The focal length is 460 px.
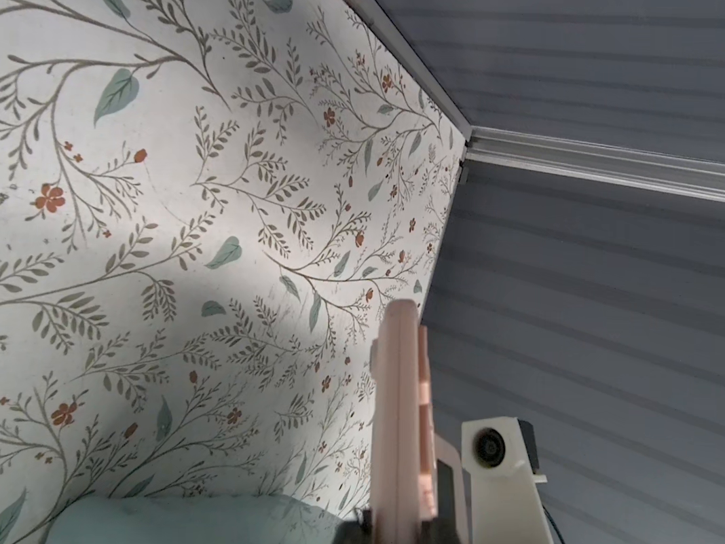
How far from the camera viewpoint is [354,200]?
0.453 m

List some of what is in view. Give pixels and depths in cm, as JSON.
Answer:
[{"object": "calculator", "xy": [401, 405], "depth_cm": 10.2}]

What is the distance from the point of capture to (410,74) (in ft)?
1.623

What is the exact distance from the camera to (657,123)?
49.4cm

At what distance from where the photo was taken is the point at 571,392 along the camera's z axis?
63.2 cm

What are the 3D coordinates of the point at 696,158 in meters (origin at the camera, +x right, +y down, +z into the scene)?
(0.419, -0.132, 0.550)

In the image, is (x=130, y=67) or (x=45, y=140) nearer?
(x=45, y=140)

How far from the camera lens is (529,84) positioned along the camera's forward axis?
50.3cm

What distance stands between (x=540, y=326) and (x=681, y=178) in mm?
256

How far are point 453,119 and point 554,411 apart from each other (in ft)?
1.352

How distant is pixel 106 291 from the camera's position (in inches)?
10.51

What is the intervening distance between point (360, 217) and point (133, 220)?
237 mm

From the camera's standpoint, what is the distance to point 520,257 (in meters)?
0.685

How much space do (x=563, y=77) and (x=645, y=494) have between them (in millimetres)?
505

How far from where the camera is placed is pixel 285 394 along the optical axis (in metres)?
0.436

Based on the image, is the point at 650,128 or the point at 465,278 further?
the point at 465,278

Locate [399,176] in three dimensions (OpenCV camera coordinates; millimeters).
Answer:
(43, -99, 515)

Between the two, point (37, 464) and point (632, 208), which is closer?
point (37, 464)
